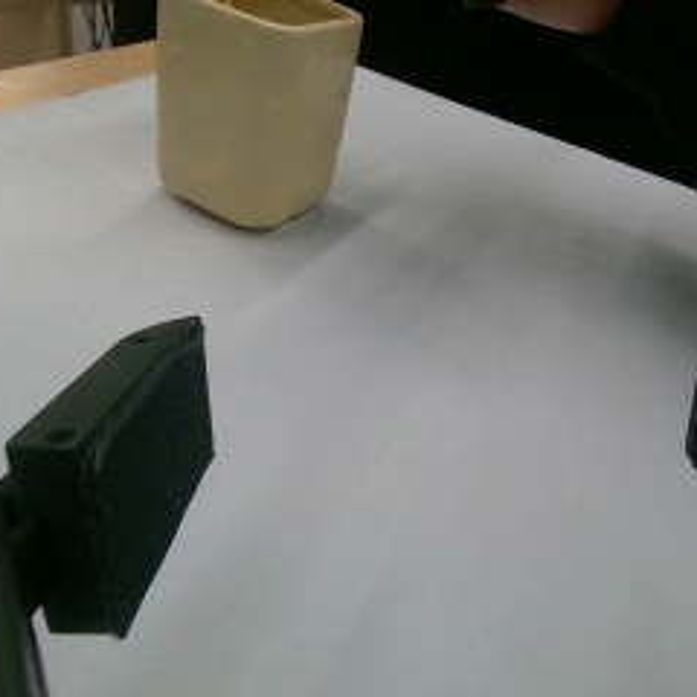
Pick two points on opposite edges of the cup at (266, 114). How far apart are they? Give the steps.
Physical size ≈ 9.9 cm
Endpoints: (158, 114), (344, 114)
Size in the image = 344 - 158 = 186 px
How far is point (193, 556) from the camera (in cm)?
20.2
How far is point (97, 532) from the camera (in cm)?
6.8
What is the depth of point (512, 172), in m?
0.506
